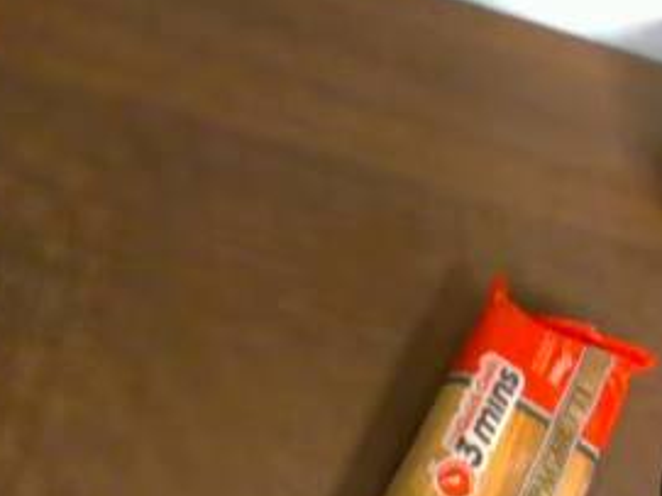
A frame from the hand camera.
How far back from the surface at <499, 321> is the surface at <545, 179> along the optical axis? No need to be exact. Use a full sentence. The surface at <545, 179> sits deeper in the scene than the surface at <499, 321>, by 8 centimetres.
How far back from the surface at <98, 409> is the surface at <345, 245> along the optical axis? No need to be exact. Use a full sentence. The surface at <345, 245> sits deeper in the scene than the surface at <98, 409>, by 7 centimetres.
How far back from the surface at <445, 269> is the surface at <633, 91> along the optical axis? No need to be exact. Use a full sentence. The surface at <633, 91> sits deeper in the scene than the surface at <445, 269>, by 8 centimetres.
